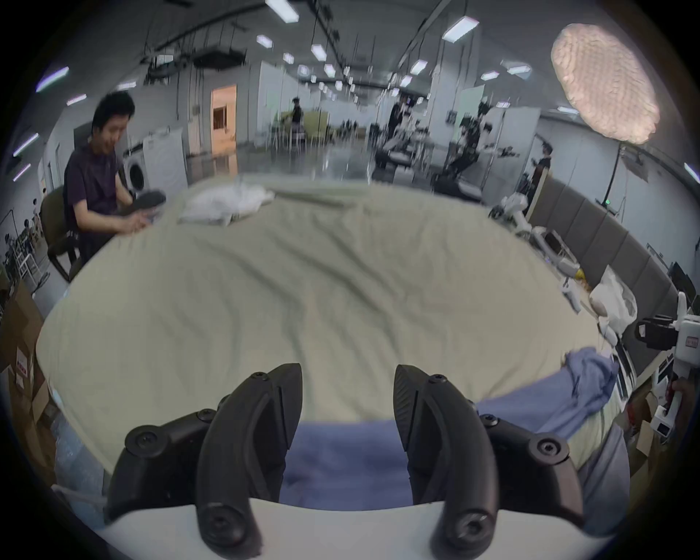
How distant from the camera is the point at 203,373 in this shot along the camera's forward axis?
0.654 feet

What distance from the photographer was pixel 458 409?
2.46 inches

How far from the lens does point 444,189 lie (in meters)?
2.312

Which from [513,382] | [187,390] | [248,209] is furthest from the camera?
[248,209]

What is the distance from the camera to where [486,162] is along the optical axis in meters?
2.688

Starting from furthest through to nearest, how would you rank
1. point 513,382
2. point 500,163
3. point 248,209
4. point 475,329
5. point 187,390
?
1. point 500,163
2. point 248,209
3. point 475,329
4. point 513,382
5. point 187,390

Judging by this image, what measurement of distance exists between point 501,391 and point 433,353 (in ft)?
0.418

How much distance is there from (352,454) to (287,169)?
3.607 metres

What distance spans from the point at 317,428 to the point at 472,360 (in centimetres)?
23.7

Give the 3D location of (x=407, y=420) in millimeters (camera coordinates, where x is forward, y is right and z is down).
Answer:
(85, 28, 70)

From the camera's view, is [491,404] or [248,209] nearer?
[491,404]

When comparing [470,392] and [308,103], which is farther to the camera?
[308,103]

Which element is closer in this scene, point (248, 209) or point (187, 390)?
point (187, 390)

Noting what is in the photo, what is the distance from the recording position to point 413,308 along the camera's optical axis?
1.079 ft

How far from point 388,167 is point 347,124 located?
10.853 ft

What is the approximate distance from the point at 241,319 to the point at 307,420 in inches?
6.66

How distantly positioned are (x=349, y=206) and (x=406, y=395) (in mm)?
590

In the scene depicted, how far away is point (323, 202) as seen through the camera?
616mm

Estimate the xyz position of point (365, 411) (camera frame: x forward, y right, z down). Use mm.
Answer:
(201, 17, 147)

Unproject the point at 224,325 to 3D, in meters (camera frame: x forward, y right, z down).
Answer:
(0.258, -0.182, 0.064)

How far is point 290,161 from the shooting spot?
3.442 meters

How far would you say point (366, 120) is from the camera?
5.086 metres

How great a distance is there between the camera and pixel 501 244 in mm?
602
